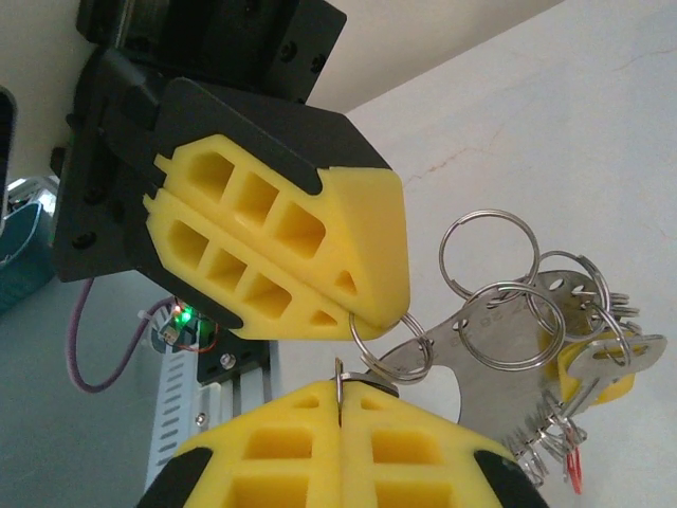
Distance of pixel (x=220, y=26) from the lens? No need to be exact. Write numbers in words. eleven centimetres
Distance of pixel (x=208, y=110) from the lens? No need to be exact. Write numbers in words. nine centimetres
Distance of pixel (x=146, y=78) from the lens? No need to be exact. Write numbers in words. nine centimetres
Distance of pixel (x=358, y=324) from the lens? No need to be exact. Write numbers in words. ten centimetres
